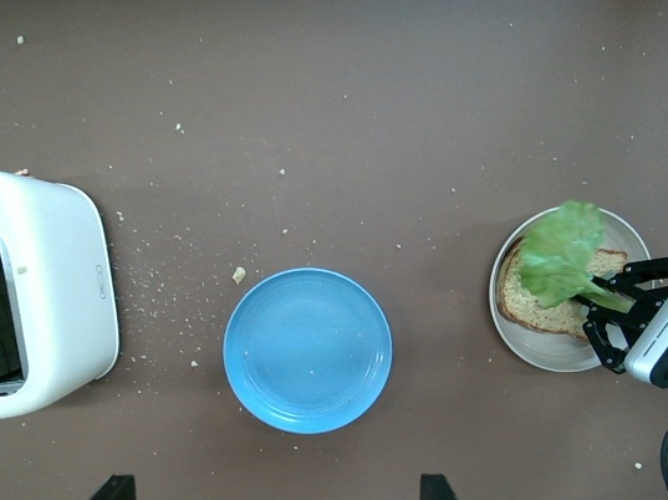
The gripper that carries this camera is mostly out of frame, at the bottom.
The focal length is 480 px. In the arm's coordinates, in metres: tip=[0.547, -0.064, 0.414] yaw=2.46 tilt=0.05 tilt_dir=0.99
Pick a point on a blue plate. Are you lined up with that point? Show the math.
Blue plate: pixel (306, 351)
Going straight down, the gripper lands at: (300, 307)
Offset right in the picture ≈ 0.006 m
Offset up in the picture ≈ -0.054 m
Picture right, in the arm's axes = (cos(yaw), sin(yaw)) = (cos(2.46), sin(2.46)) = (-0.777, 0.630)
Picture up, in the arm's axes = (-sin(yaw), cos(yaw)) = (-0.630, -0.777)
Move = offset right × picture right + offset up × picture up = 0.006 × (-0.777, 0.630) + (-0.054) × (-0.630, -0.777) = (0.029, 0.046) m
New position = tip + move = (0.547, -0.064) + (0.029, 0.046) = (0.576, -0.018) m
Length of the move = √(0.029² + 0.046²) = 0.054 m
Lined up (within 0.02 m)? 0.054 ≥ 0.02, so no
